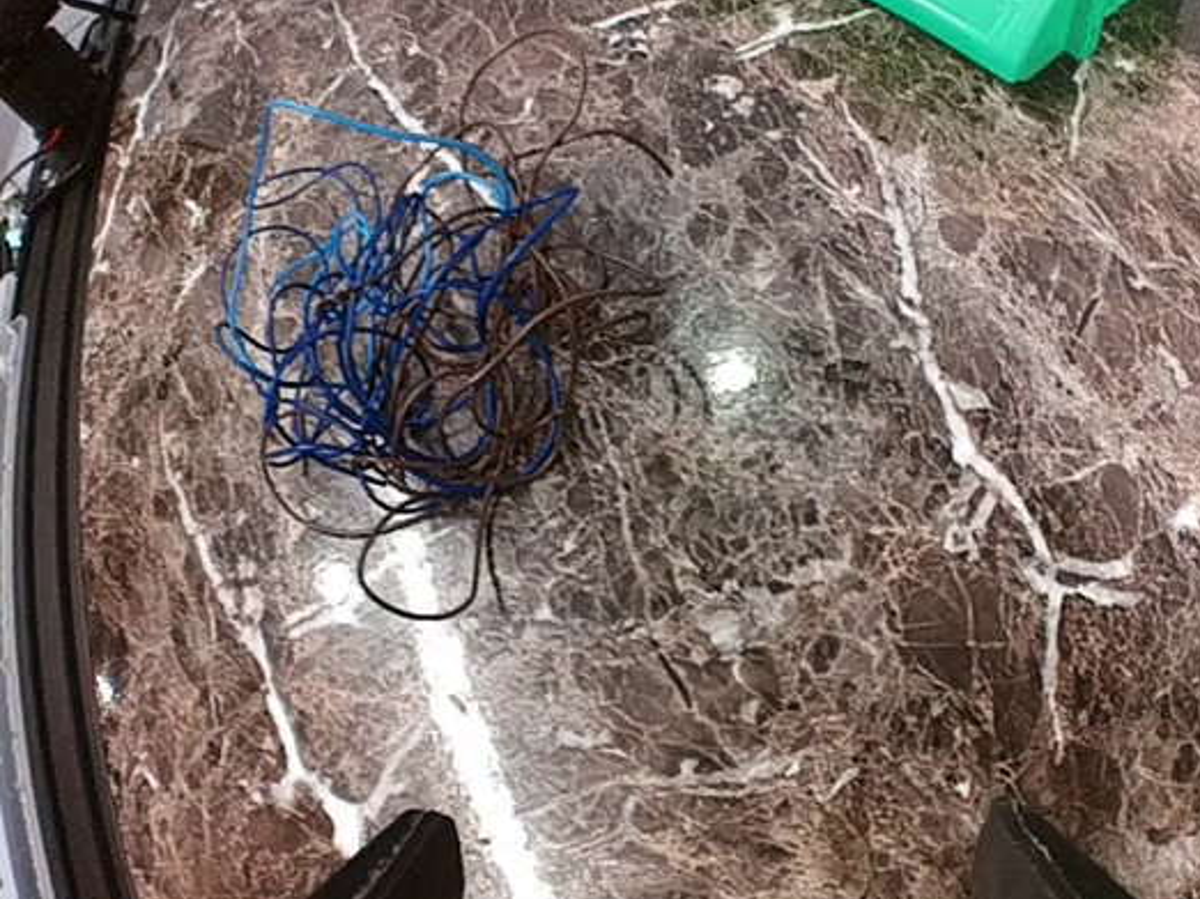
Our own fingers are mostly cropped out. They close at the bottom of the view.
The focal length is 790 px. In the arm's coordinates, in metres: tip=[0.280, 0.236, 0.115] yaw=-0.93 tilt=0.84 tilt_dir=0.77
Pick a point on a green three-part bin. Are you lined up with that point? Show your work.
Green three-part bin: pixel (994, 5)
Going straight down, the gripper lands at: (775, 807)
Gap right in the image ~ 0.086 m
Gap up in the image ~ 0.238 m
Image right, in the arm's axes = (cos(yaw), sin(yaw)) = (cos(-0.93), sin(-0.93)) = (0.598, -0.802)
Image up, in the arm's axes = (-sin(yaw), cos(yaw)) = (0.802, 0.598)
Move = gap right * image right + gap up * image up = 0.086 * (0.598, -0.802) + 0.238 * (0.802, 0.598) = (0.242, 0.073) m
Goal = tip + move = (0.280, 0.236) + (0.242, 0.073) = (0.522, 0.309) m
Length of the move = sqrt(0.242**2 + 0.073**2) = 0.253 m
Lined up (within 0.02 m)? 0.253 >= 0.02, so no
